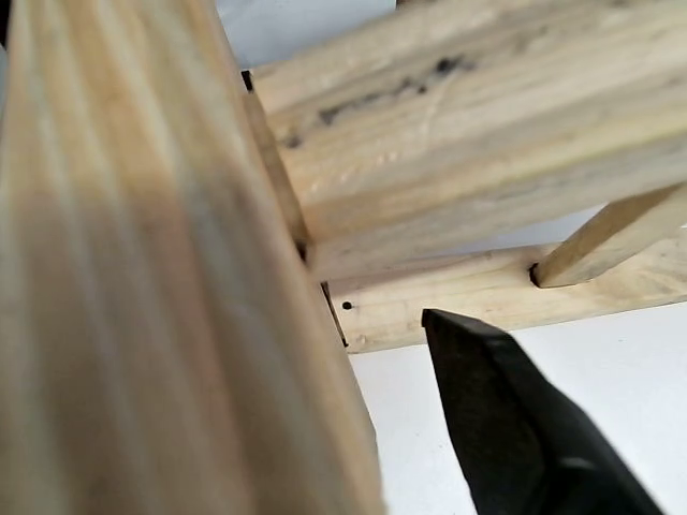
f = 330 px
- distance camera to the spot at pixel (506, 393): 6.0cm
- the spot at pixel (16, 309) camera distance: 9.4cm
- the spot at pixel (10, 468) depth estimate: 7.8cm
